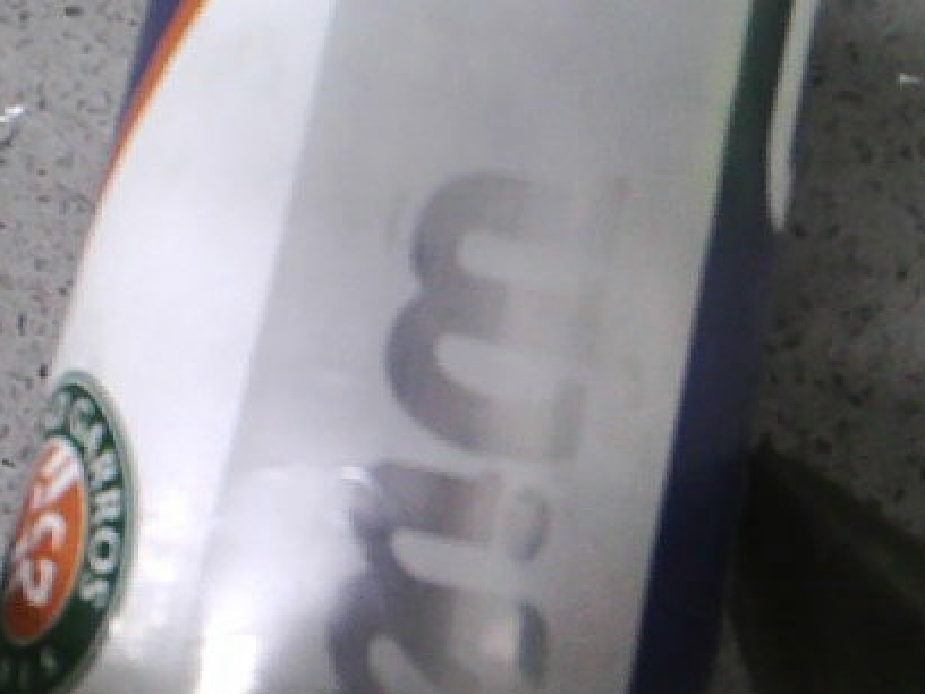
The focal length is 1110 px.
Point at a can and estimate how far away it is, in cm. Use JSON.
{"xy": [379, 509], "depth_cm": 9.0}
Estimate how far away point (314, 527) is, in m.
0.090
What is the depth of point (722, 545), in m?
0.102
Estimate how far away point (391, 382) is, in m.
0.092
